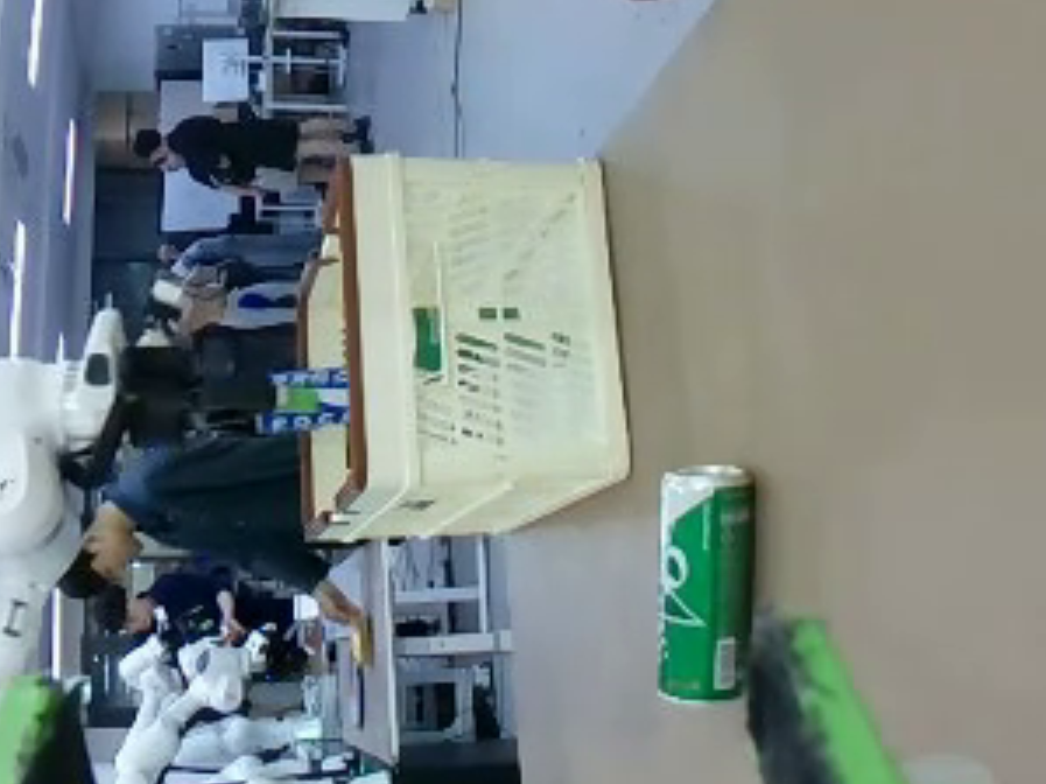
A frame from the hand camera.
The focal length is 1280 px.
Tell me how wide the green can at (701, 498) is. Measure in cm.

Around 4.7 cm.

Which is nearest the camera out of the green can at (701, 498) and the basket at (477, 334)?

The green can.

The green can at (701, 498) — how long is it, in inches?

Around 4.9 in.

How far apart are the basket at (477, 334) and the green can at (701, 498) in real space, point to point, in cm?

Around 22.1 cm.

